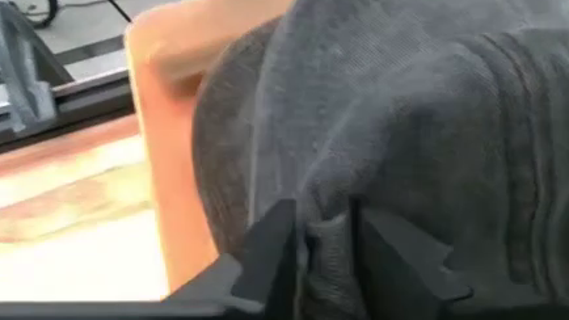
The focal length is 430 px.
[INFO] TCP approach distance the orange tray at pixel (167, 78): 12.9 centimeters
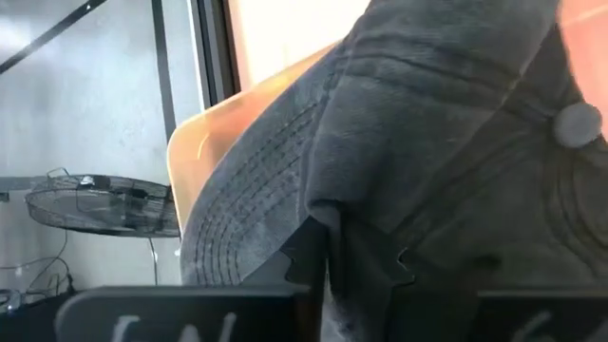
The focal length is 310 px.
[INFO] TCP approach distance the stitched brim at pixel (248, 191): 1.4 centimeters
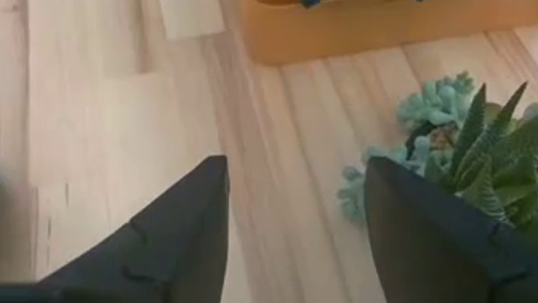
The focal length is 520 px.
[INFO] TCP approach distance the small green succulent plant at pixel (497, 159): 8.1 centimeters
